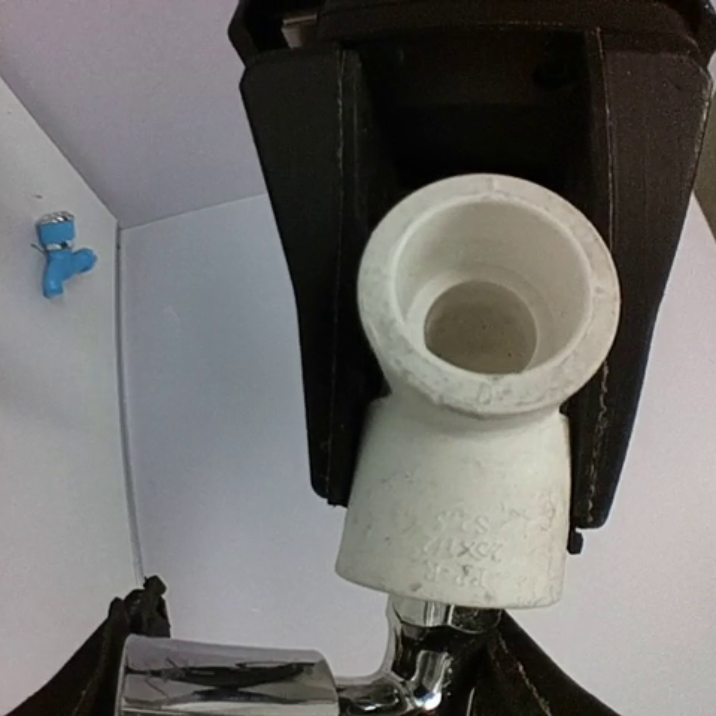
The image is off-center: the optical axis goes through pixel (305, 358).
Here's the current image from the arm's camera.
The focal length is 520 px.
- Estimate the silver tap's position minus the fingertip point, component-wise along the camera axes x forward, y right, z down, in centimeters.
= (-2.9, -2.2, -0.4)
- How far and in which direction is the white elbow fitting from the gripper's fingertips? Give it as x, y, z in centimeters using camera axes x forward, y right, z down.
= (-1.7, 2.6, -6.1)
